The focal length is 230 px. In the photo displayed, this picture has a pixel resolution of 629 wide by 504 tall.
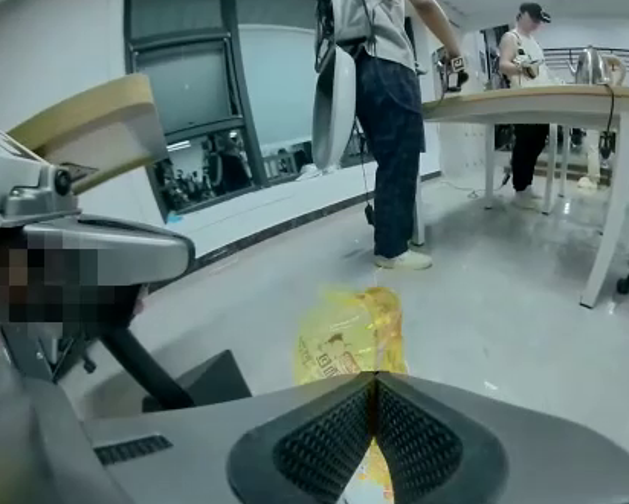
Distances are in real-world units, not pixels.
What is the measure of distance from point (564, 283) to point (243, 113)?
254.1 centimetres

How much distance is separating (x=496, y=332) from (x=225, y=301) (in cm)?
127.4

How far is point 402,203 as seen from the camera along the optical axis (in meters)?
0.911

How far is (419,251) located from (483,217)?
717mm

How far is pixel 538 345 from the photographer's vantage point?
0.452 metres

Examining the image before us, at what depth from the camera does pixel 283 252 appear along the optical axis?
1.699 m

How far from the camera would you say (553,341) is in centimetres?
43.5

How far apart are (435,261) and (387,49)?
0.959 metres

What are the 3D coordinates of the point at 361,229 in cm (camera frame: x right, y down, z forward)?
(34.9, -17.0, 172.6)

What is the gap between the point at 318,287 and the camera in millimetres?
1139

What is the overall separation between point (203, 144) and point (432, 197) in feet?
7.290

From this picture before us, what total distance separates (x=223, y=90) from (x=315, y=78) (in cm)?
97.5

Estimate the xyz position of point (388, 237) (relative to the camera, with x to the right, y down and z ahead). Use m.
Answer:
(0.338, -0.068, 1.024)

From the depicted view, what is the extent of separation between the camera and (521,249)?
89.6 cm

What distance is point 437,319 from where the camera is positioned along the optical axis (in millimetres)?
708

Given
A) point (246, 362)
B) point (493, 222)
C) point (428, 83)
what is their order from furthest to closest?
point (428, 83), point (493, 222), point (246, 362)

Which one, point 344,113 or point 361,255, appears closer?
point 344,113

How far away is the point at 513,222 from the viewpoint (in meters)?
1.189

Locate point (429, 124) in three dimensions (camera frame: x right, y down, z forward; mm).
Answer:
(1678, -2016, 2989)

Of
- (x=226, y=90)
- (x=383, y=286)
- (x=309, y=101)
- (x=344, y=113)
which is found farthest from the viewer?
(x=309, y=101)

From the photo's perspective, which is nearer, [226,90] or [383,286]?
[383,286]

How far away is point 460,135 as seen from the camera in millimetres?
2640

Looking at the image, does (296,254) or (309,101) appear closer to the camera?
(296,254)
